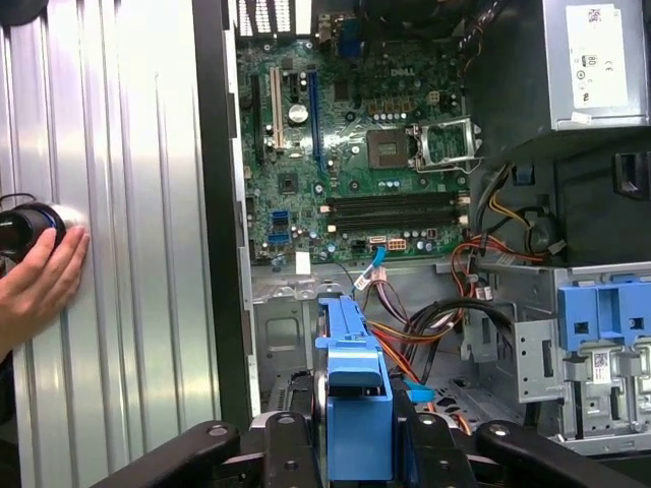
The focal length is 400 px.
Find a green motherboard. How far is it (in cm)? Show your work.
Location: (336, 190)
Endpoints: (348, 52), (359, 257)
Size in pixels = √((359 − 348)² + (257 − 52)²) = 205 px
Physical size ≈ 22.2 cm
Distance = focal length × physical size / size in pixels = 400 × 22.2 / 205 = 43.3 cm
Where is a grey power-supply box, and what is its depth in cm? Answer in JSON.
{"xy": [556, 76], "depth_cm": 30.1}
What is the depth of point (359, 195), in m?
0.43
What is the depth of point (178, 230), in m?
0.44
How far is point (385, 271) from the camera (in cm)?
43.7
